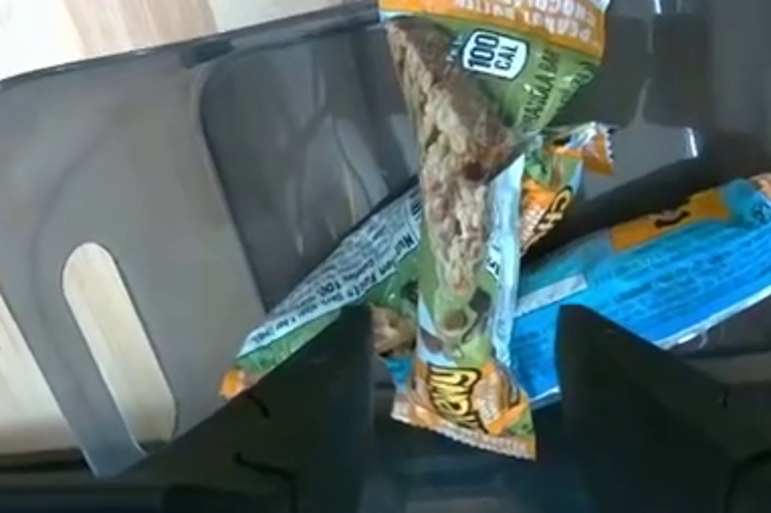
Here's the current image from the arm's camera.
**Question:** In 3D, how far are the fingertips from the orange-green bar at (469, 172)? In millimeters, please. Digits only.
**Answer:** 32

